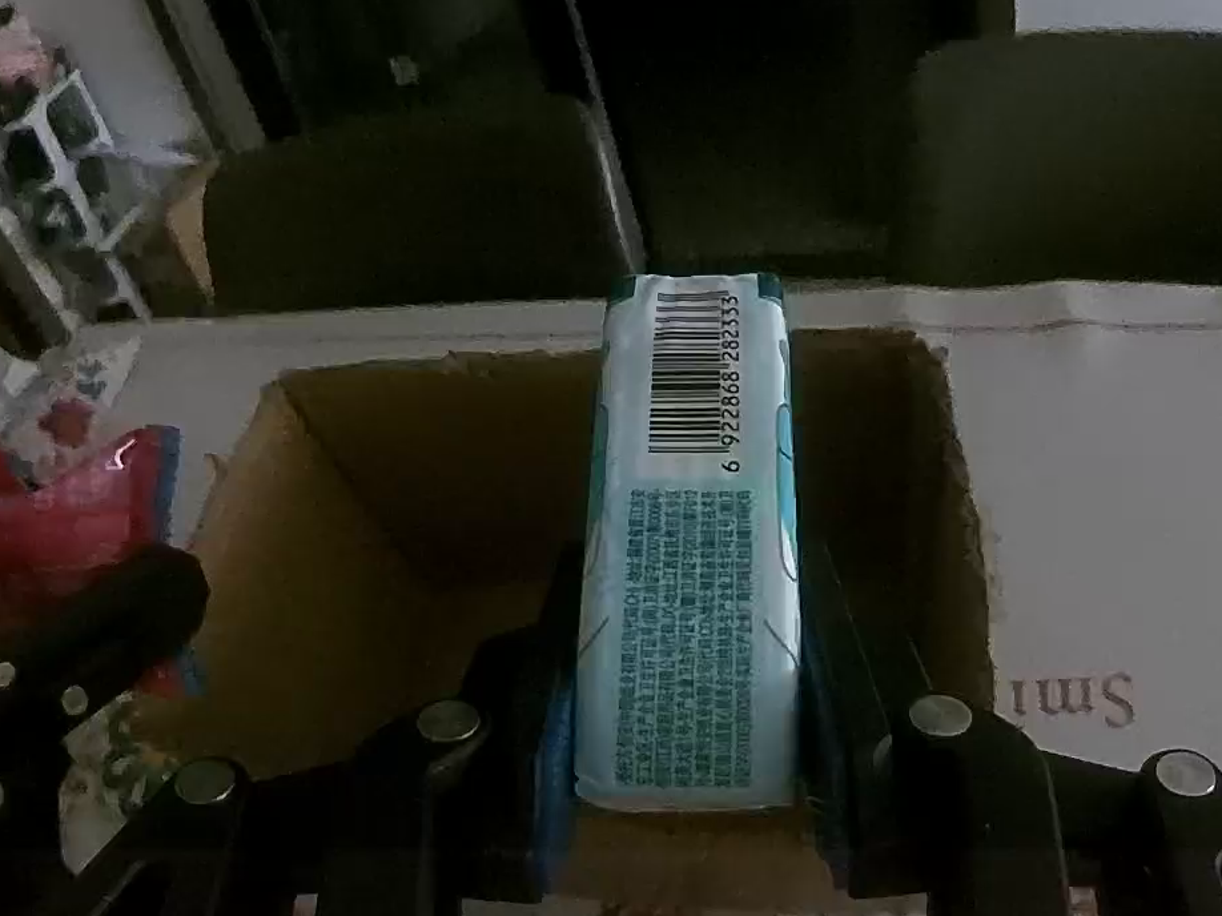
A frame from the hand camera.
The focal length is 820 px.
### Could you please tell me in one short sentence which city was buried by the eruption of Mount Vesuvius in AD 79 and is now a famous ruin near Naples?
The city was Pompeii.

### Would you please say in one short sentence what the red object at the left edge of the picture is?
It is a shiny red packet with a blue edge.

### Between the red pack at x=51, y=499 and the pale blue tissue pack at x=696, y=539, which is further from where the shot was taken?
the red pack

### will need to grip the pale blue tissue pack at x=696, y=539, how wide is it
2.5 cm

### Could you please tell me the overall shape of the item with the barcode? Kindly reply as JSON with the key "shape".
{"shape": "rectangular"}

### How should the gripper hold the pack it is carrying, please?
Gently, without squashing it

